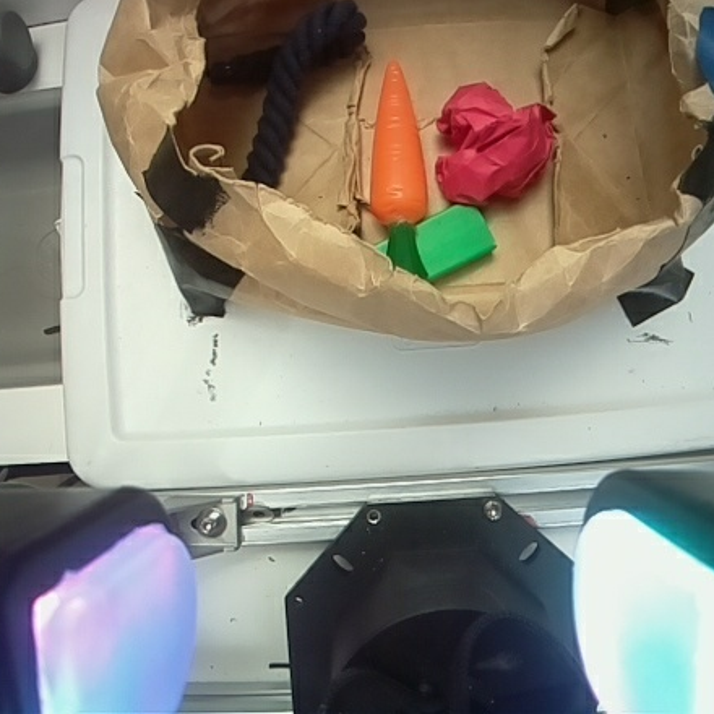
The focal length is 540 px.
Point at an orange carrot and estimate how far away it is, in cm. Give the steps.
Pixel: (396, 185)
Edges: (374, 144), (421, 144)
Size in the image = 421 - 374 = 47 px
Real size: about 2.3 cm
Depth = focal length * real size / size in the image = 540 * 2.3 / 47 = 26.4 cm
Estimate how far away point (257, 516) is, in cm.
27.6
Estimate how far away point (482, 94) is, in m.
0.24
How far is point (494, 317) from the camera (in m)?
0.16
